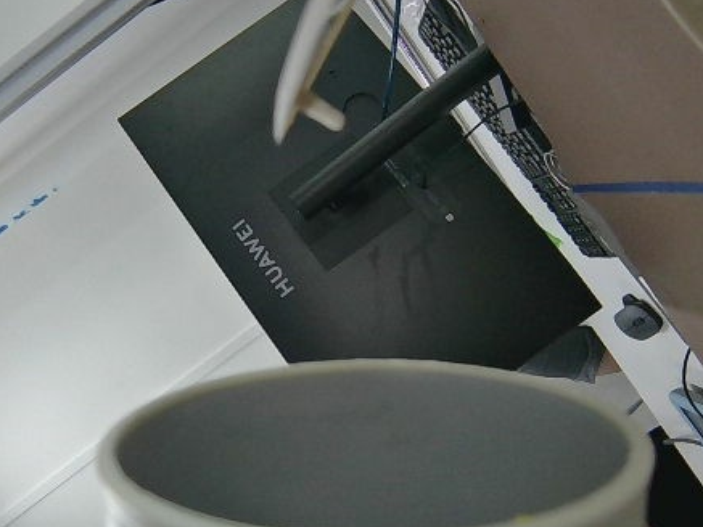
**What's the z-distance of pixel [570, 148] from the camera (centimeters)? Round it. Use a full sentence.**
Pixel [570, 148] has a depth from the camera of 70 cm.

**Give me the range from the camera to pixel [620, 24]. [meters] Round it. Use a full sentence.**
The depth of pixel [620, 24] is 0.50 m.

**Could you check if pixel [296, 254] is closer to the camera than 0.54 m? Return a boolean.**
False

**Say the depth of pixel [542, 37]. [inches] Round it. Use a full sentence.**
Seen from the camera, pixel [542, 37] lies at a depth of 24 in.

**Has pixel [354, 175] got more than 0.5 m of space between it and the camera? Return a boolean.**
True

